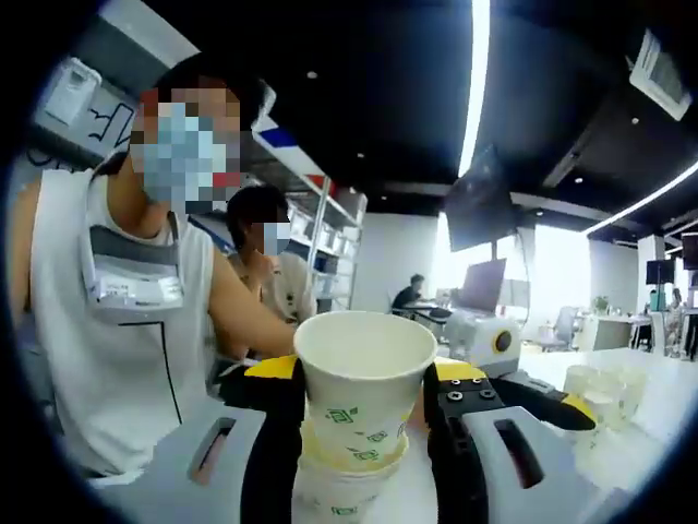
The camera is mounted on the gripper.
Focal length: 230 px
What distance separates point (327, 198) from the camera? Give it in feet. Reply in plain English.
8.5 ft or so.
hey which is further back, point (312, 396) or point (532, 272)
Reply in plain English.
Probably point (532, 272).
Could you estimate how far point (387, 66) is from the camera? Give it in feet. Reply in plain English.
Close to 5.4 ft.
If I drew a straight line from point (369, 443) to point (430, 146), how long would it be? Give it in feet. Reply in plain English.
10.7 ft or so.
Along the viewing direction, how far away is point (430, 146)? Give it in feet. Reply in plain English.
It's 9.2 ft away.
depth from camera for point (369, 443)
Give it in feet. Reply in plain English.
Its depth is about 0.3 ft.
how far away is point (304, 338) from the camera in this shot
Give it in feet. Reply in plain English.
Maybe 0.4 ft.
